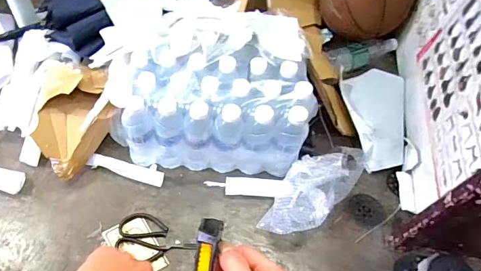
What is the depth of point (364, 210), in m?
0.83
